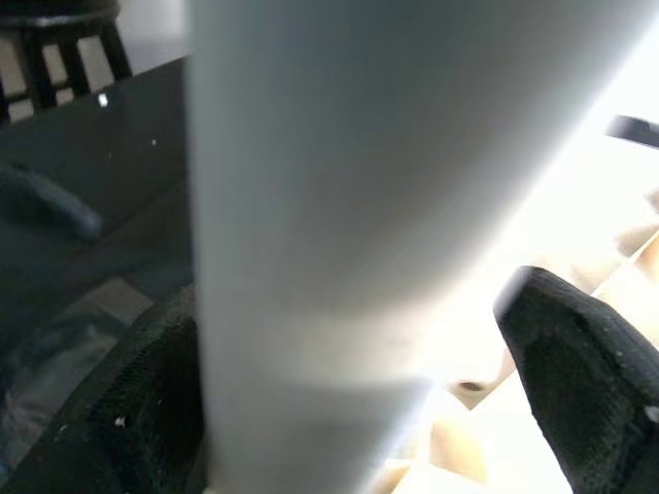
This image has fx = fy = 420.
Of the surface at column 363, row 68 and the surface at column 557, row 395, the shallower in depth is the surface at column 363, row 68.
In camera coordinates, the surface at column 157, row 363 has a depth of 2.6 in.
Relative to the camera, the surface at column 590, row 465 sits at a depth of 2.6 in.
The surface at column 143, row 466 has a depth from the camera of 2.5 in.
